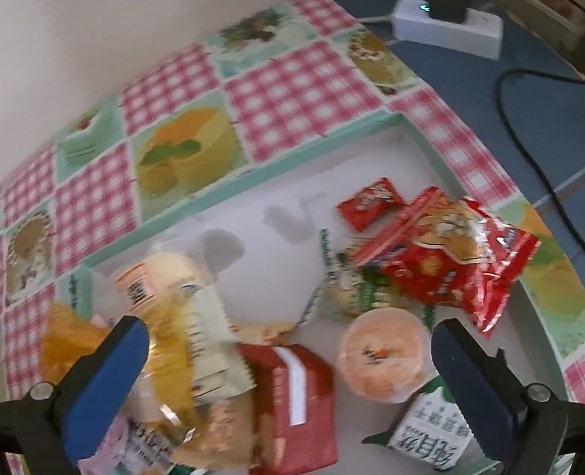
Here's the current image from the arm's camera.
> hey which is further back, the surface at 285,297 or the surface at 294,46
The surface at 294,46
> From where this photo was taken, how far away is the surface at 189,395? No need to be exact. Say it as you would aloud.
Thirteen centimetres
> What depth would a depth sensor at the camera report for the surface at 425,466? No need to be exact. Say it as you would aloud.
Sixteen centimetres
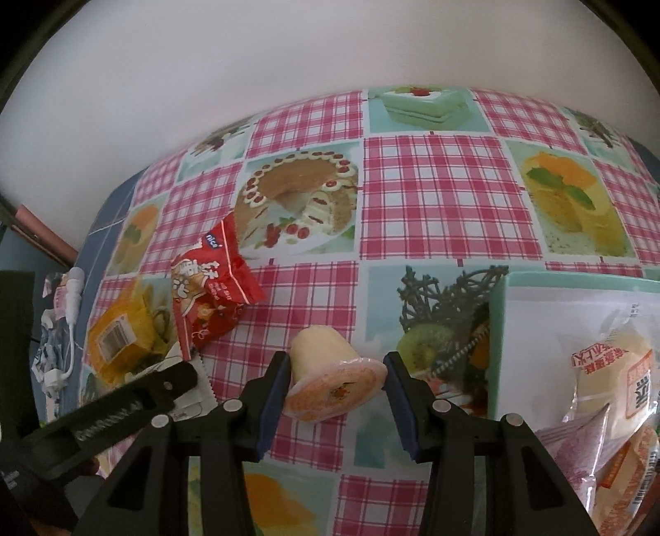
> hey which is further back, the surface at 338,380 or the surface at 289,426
The surface at 289,426
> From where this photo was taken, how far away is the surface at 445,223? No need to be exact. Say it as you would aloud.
Fifteen centimetres
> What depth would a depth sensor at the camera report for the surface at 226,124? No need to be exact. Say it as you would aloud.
Thirty-one centimetres
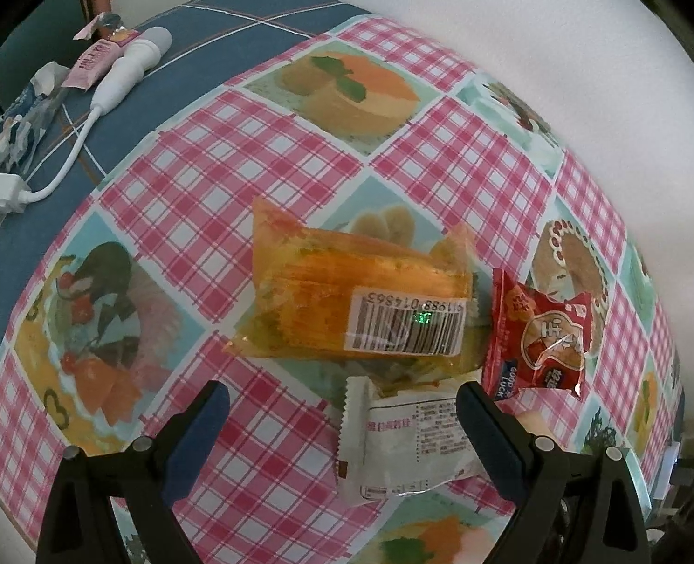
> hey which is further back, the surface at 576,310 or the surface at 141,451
The surface at 576,310
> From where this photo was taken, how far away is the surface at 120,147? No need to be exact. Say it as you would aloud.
Fourteen centimetres
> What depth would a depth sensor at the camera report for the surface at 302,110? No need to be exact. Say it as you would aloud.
Seventeen centimetres
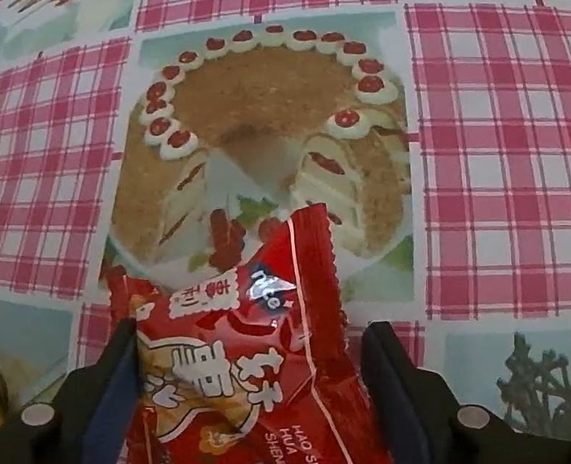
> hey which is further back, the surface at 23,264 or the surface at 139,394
The surface at 23,264
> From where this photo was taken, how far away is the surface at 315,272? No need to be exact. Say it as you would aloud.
Ten centimetres
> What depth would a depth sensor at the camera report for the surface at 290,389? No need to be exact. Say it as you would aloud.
Ten centimetres
